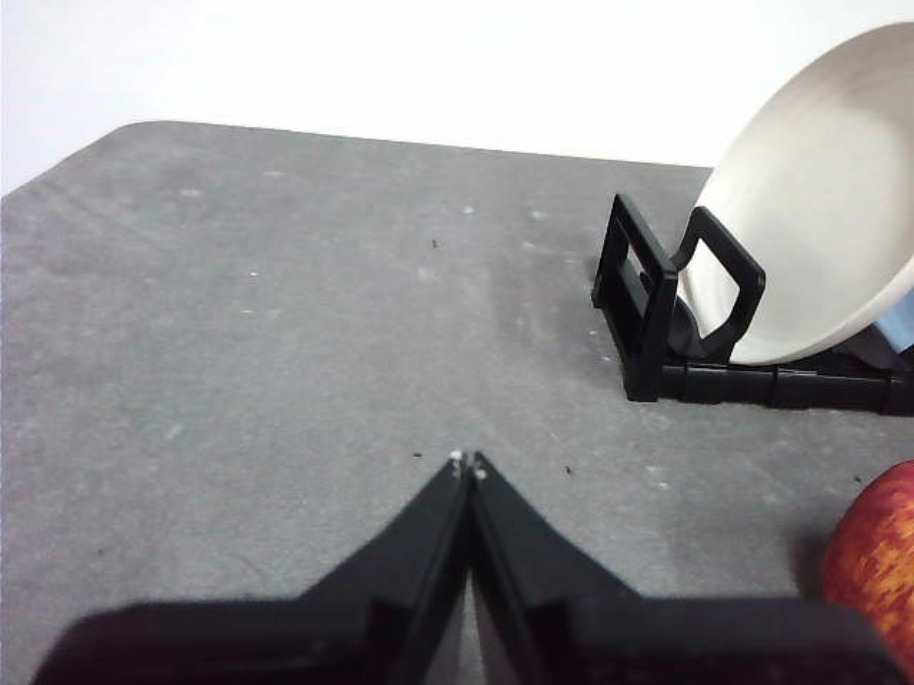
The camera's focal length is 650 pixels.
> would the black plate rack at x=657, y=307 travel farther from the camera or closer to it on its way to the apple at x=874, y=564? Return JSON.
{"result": "closer"}
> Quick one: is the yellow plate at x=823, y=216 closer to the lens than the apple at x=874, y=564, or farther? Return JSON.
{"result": "farther"}
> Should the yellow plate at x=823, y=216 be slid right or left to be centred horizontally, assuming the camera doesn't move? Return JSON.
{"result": "left"}
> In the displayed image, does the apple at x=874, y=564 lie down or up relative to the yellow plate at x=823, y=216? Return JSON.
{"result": "down"}
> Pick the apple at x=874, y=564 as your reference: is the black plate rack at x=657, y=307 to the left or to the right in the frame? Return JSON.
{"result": "left"}
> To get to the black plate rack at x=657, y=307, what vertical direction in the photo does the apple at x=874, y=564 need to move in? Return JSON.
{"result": "up"}
